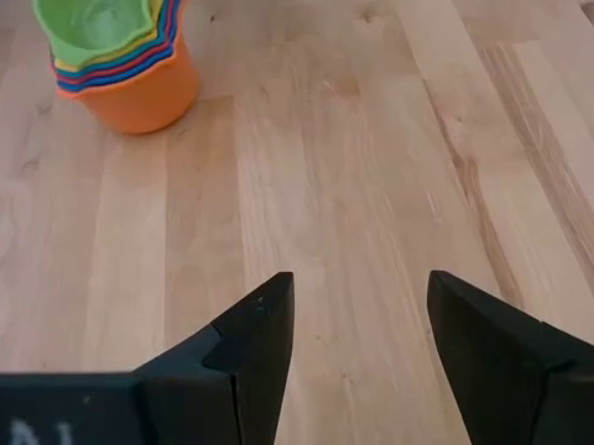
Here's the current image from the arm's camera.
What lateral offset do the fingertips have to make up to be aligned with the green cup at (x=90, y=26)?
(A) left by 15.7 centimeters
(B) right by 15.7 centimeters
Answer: (A)
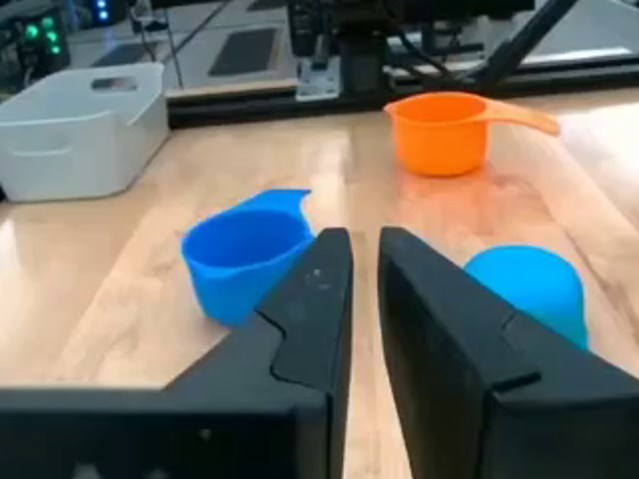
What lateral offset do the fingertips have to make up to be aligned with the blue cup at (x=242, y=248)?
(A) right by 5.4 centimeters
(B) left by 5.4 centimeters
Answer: (B)
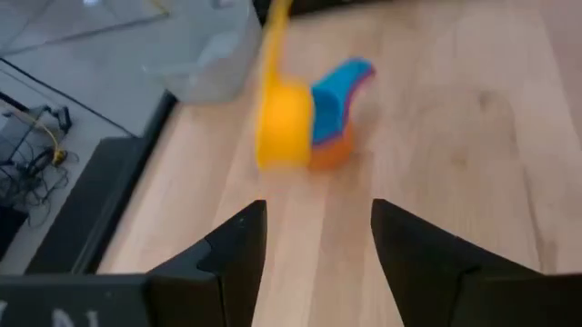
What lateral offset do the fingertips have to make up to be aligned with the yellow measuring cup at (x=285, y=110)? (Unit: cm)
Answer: Left by 1.5 centimeters.
